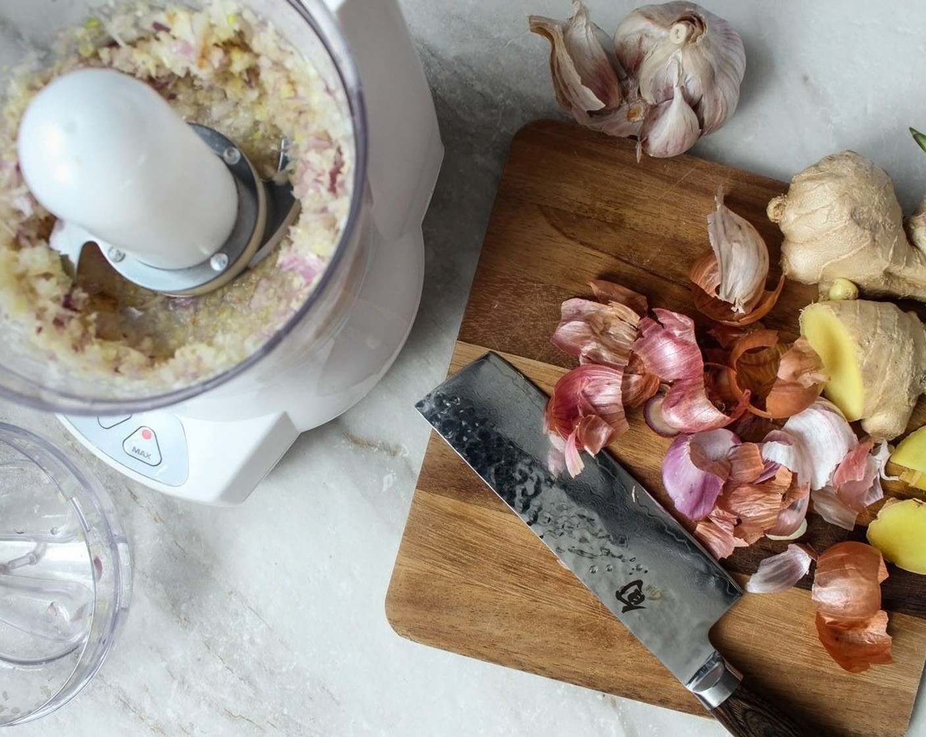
From the viewpoint of this photo, the food processor base is 20.4 inches away.
From the viewpoint of this photo, the garlic clove seen at column 738, row 258 is 21.8 inches away.
Along the camera's viewing axis, the cut ginger slice seen at column 835, row 358 is 22.1 inches out.
Relative to point column 47, row 58, point column 554, row 219 is further back by 3.8 inches.
The metal bolster lies at roughly 22.1 inches from the camera.
